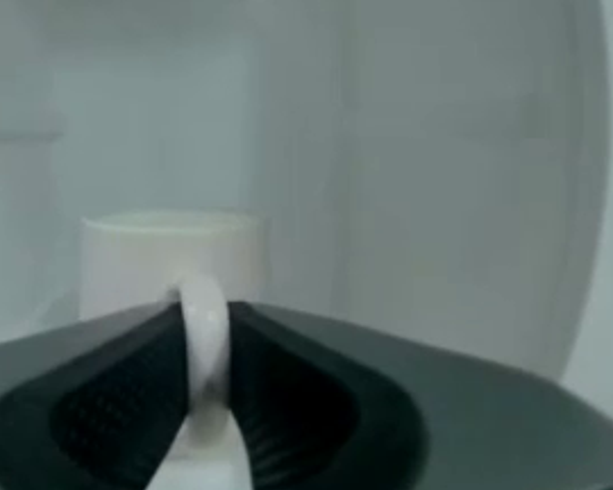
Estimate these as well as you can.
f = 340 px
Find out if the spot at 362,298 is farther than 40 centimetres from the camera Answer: no
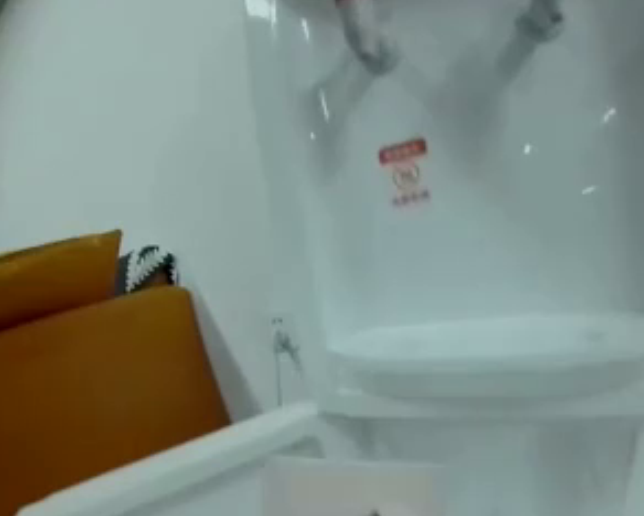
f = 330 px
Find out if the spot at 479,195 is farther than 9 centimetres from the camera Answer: yes
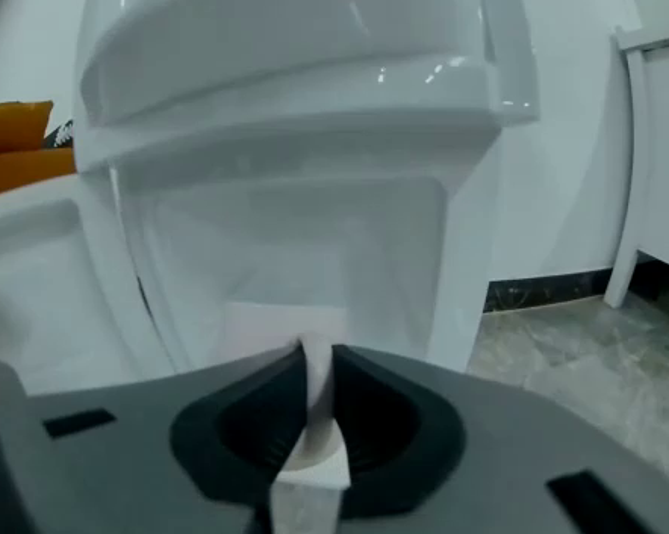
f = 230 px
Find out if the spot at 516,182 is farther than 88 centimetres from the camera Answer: no
